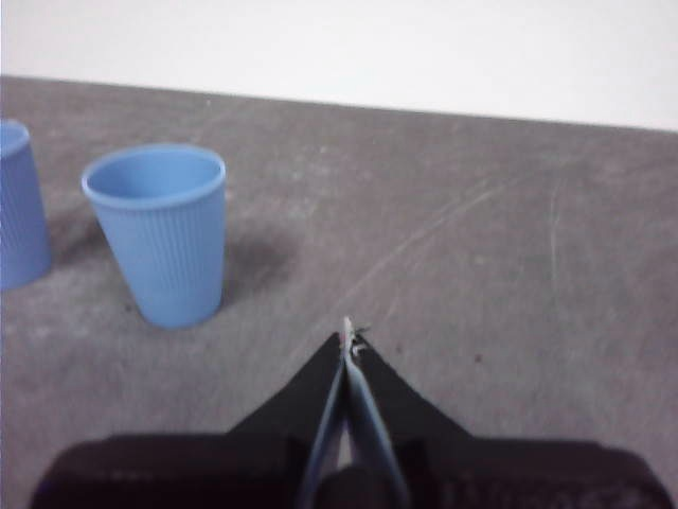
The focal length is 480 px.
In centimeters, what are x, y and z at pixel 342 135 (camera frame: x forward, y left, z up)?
(63.3, 0.6, 15.6)

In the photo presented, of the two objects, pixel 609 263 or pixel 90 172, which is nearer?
pixel 90 172

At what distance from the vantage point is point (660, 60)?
642 millimetres

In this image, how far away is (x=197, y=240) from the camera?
293 millimetres

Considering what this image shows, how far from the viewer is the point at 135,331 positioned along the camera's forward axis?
327mm

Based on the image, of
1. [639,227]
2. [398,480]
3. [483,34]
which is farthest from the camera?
[483,34]

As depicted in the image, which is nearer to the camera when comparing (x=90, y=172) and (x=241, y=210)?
(x=90, y=172)

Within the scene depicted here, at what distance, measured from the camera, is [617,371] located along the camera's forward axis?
31.3 centimetres

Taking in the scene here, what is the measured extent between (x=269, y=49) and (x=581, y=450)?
739 millimetres

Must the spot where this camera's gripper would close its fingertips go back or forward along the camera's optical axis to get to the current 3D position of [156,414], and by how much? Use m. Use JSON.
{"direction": "forward", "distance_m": 0.140}

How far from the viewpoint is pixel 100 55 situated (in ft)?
2.457

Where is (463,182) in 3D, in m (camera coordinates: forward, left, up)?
(0.529, -0.129, 0.077)

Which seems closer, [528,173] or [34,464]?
[34,464]

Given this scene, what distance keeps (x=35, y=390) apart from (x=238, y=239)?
0.626 ft

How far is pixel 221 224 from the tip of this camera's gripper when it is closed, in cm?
19.3

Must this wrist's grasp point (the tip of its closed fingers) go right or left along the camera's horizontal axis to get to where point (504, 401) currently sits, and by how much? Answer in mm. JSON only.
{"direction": "right", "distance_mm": 95}

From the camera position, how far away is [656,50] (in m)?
0.635

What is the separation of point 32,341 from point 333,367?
0.294 metres

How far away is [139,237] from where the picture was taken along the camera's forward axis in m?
0.277

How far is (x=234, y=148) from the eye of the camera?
1.906ft

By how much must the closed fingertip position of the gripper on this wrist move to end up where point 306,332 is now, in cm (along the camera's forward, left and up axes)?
(19.8, 2.8, -3.0)

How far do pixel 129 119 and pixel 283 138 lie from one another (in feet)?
0.702

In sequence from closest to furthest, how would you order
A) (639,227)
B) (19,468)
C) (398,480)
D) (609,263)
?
(398,480), (19,468), (609,263), (639,227)

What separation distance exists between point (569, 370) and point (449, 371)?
79 millimetres

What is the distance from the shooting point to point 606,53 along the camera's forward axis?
25.48 inches

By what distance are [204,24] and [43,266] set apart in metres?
0.477

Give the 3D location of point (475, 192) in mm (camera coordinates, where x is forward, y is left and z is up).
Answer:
(511, -137, 65)
